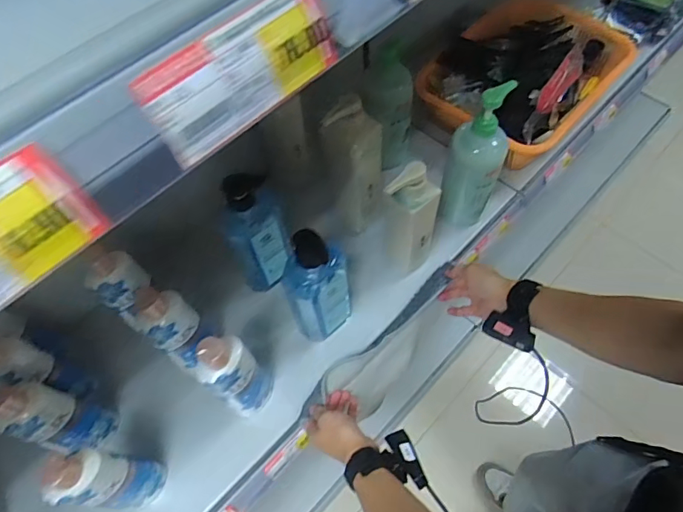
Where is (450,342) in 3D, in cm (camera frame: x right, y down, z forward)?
(30.7, 24.4, 131.9)

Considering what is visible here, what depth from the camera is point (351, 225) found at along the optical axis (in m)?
0.83

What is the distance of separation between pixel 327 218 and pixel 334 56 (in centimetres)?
59.3

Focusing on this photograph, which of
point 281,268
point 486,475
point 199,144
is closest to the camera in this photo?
point 199,144

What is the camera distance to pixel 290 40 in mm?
213

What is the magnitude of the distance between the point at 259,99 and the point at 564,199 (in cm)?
157.5

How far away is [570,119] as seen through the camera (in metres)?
0.83

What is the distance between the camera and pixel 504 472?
4.110 ft

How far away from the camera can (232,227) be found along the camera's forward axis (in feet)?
2.15

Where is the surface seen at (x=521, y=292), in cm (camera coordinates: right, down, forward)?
(24.9, 5.1, 64.7)

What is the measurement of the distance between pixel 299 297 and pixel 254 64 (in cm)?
44.3

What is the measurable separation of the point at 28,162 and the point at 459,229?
0.72m

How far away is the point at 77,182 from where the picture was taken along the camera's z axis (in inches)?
7.07

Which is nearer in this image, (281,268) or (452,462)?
(281,268)

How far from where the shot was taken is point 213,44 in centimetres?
19.7

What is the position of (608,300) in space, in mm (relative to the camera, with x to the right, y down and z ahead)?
(320, 53, 556)

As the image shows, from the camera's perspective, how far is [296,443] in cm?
68.0

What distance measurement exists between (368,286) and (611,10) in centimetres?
77.1

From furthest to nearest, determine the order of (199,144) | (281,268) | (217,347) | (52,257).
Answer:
(281,268) > (217,347) > (199,144) > (52,257)

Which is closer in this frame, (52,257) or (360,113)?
(52,257)

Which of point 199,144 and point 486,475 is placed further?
point 486,475

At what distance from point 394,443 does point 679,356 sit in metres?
0.33

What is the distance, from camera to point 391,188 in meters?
0.61
